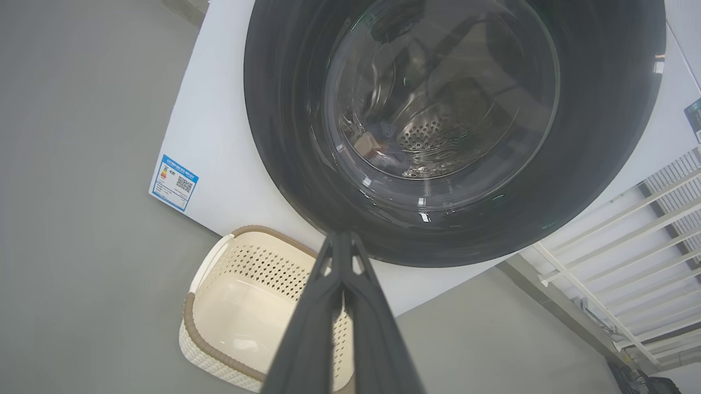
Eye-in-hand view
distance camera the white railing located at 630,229 1204 mm from the camera.
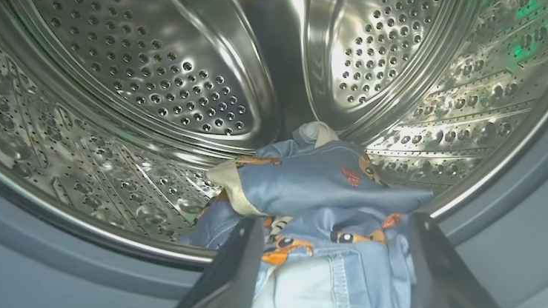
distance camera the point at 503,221 168 mm from the camera.
